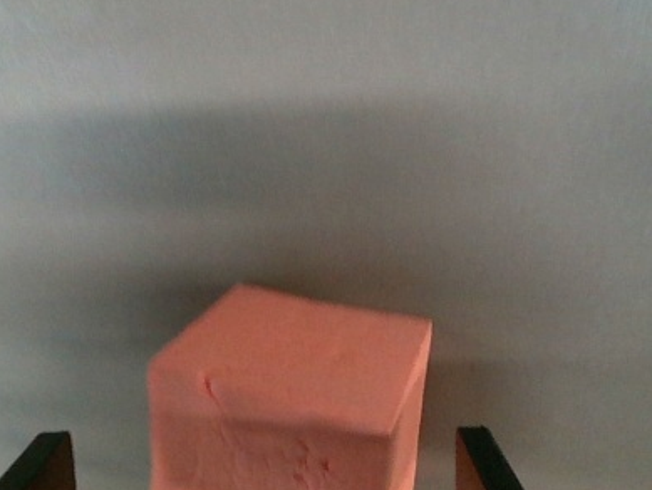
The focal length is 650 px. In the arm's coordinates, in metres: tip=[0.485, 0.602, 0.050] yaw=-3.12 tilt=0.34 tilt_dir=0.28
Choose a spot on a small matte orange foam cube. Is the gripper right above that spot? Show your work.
Small matte orange foam cube: at (284, 396)
Where the gripper would land: (266, 442)
Gap right in the image ≈ 0.008 m
Gap up in the image ≈ 0.019 m
Image right, in the arm's axes = (cos(yaw), sin(yaw)) = (cos(-3.12), sin(-3.12)) = (-1.000, -0.022)
Image up, in the arm's axes = (-sin(yaw), cos(yaw)) = (0.022, -1.000)
Move = gap right · image right + gap up · image up = 0.008 · (-1.000, -0.022) + 0.019 · (0.022, -1.000) = (-0.008, -0.019) m
New position = tip + move = (0.485, 0.602) + (-0.008, -0.019) = (0.477, 0.583) m
Length of the move = √((-0.008)² + (-0.019)²) = 0.021 m
Lined up (within 0.02 m)? 0.021 ≥ 0.02, so no
